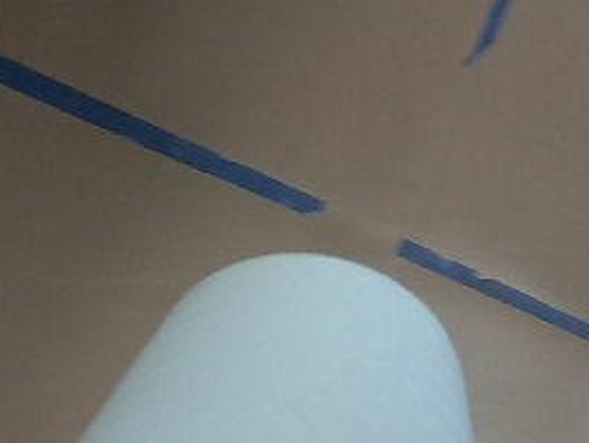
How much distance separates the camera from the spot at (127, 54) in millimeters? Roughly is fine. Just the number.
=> 425
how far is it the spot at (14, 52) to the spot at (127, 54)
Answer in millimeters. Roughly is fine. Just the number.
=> 45
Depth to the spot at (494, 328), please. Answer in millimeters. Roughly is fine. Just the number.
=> 574
